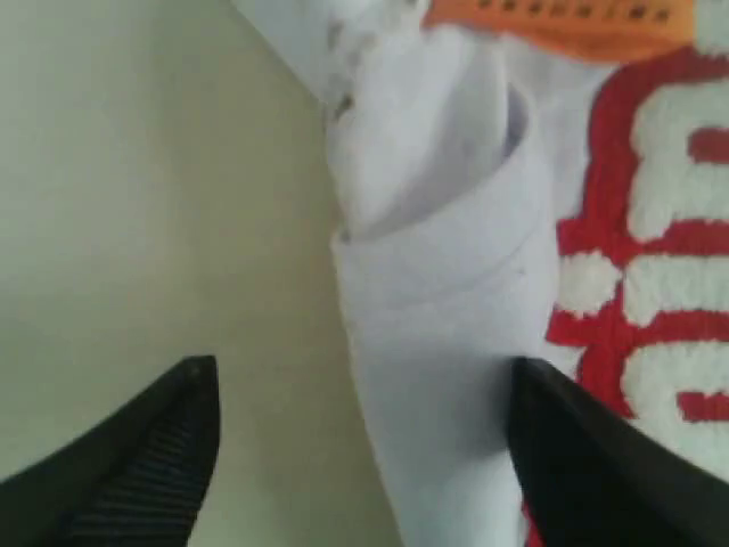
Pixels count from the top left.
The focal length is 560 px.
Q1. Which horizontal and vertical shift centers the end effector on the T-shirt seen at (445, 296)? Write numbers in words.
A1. Right by two centimetres, up by two centimetres

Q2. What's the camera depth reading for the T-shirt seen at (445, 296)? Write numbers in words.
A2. Twelve centimetres

